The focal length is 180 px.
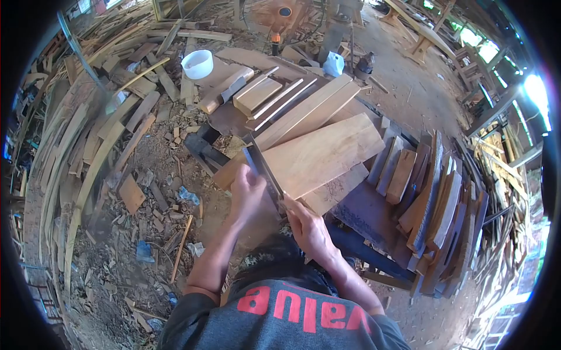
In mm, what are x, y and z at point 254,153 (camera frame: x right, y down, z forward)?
(-62, -54, 428)

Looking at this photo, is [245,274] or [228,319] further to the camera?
[245,274]

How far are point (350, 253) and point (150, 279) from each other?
1362 millimetres

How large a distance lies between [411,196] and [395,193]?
0.236 ft

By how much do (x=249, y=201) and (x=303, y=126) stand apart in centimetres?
25.5

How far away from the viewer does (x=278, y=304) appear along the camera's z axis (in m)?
0.218

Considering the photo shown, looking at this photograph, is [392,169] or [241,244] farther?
[241,244]

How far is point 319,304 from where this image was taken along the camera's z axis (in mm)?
235

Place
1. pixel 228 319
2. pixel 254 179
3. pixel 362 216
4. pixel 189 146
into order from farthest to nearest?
pixel 189 146
pixel 362 216
pixel 254 179
pixel 228 319

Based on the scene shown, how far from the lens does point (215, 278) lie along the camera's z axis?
320 millimetres

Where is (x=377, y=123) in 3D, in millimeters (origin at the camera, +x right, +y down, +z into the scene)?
(347, -190, 563)

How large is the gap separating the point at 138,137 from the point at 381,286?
2.238 m

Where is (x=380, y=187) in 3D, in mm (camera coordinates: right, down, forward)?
(277, 33, 445)

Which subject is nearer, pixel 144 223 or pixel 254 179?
pixel 254 179

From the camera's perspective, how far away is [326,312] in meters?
0.221

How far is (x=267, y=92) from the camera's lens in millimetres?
508

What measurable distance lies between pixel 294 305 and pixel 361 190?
0.353 meters

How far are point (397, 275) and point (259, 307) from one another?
17.99 inches

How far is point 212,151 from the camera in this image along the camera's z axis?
0.486 metres

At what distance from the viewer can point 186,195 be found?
110.0 centimetres

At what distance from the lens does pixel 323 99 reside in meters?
0.527

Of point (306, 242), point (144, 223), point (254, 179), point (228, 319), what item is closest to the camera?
point (228, 319)

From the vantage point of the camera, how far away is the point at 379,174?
0.471 meters
